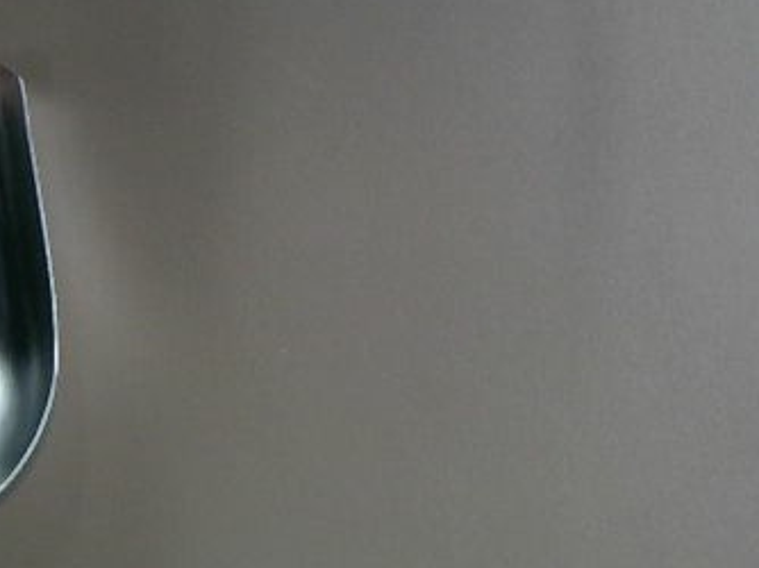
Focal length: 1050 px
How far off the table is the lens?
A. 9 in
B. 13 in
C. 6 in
B
